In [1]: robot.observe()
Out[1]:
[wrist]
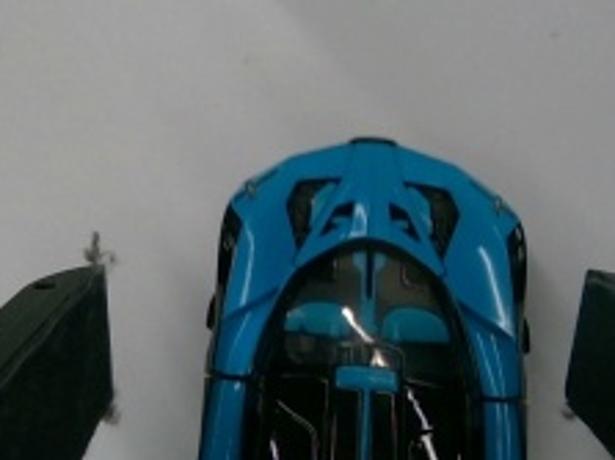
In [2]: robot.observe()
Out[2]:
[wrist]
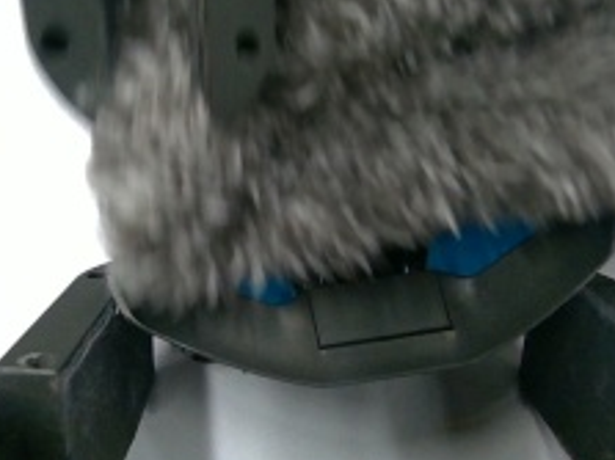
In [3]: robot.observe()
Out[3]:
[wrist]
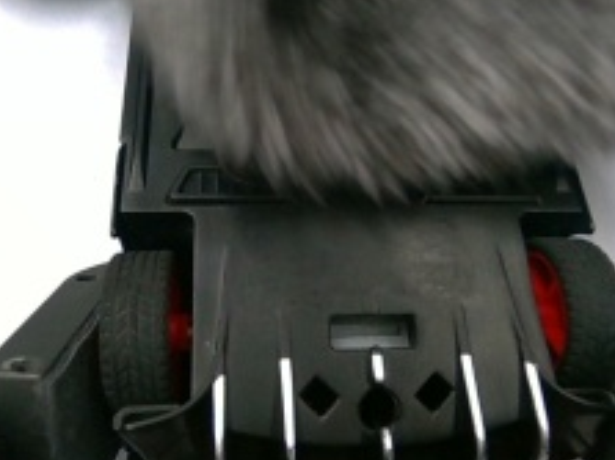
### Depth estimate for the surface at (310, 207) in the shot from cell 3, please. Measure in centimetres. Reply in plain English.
Approximately 7.6 centimeters.

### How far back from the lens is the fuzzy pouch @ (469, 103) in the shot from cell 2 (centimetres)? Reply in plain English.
Looks like 7.3 centimeters.

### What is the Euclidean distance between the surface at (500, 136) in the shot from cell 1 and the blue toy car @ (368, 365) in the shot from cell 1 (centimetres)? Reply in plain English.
Around 8.3 centimeters.

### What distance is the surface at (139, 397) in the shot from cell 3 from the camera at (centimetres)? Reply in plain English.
6.8 centimeters from the camera.

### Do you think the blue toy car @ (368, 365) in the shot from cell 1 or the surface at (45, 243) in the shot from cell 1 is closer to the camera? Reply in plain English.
The blue toy car @ (368, 365) in the shot from cell 1, by the look of it.

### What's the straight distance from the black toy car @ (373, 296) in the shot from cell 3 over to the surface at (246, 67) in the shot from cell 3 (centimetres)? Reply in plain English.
Straight line: 3.4 centimeters.

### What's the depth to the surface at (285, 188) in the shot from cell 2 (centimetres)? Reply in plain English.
Around 7.1 centimeters.

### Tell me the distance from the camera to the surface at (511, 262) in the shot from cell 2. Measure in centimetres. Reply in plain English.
Estimated at 7.1 centimeters.

